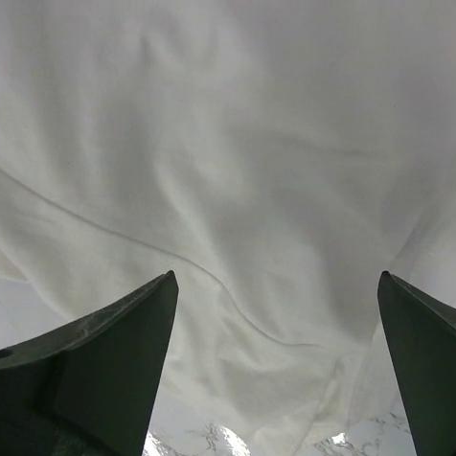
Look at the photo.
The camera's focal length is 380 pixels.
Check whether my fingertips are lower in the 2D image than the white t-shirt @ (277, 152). yep
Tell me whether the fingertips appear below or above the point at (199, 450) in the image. above
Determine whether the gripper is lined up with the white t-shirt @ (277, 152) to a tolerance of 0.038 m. yep
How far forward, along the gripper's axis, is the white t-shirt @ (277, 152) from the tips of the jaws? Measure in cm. 5.6 cm
